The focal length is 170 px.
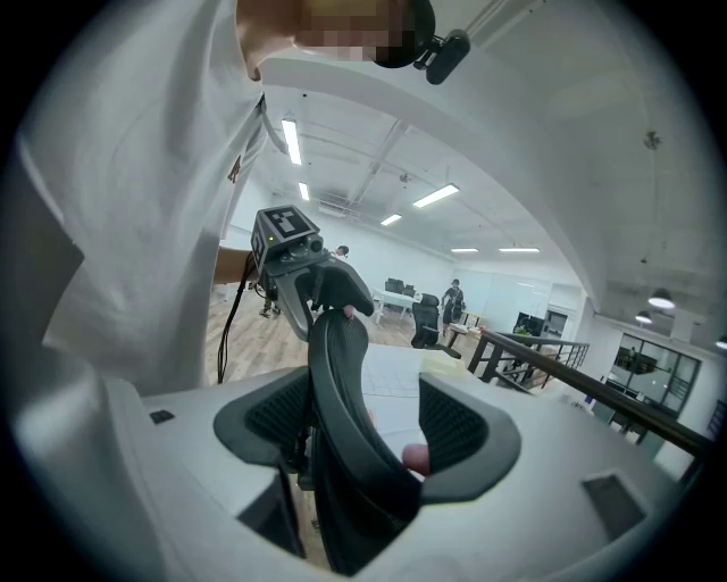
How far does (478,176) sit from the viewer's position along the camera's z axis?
256.1 centimetres

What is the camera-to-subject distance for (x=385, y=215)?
5.28m

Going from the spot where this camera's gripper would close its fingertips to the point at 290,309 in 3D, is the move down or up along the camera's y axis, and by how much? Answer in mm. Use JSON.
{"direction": "up", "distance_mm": 28}

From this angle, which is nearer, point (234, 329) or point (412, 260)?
point (234, 329)

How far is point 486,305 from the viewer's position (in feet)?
16.19

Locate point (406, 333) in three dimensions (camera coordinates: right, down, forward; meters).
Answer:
(0.973, 1.051, 3.864)

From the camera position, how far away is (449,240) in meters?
5.51

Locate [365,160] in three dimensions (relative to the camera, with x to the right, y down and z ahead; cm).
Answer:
(2.3, -263.3, 309.0)

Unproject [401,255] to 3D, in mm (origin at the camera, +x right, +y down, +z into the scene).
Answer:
(1224, -1083, 5507)

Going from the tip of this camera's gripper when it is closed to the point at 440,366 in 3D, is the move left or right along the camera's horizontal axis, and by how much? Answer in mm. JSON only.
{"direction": "right", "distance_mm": 387}

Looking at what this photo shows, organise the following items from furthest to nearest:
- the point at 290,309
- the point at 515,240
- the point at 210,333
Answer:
the point at 515,240
the point at 210,333
the point at 290,309

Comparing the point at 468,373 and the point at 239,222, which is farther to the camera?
the point at 239,222

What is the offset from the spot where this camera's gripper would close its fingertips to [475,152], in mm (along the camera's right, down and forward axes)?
(744, -950, 742)

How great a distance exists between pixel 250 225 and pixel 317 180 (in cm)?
227.2

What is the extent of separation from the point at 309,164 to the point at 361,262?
121.81 inches

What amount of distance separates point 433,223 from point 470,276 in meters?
2.33

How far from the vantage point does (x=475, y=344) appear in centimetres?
383.7

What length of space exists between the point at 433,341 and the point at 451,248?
4.51 metres

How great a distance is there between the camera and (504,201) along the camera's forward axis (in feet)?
9.57

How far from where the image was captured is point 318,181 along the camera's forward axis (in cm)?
430.1

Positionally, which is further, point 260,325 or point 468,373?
point 260,325

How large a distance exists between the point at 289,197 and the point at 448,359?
5999mm

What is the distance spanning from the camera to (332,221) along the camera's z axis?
515.3 cm

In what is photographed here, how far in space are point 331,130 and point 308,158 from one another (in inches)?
47.92

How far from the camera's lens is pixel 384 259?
5457mm

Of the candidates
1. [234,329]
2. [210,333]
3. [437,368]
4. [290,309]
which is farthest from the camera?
[234,329]

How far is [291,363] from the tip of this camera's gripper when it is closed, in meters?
1.97
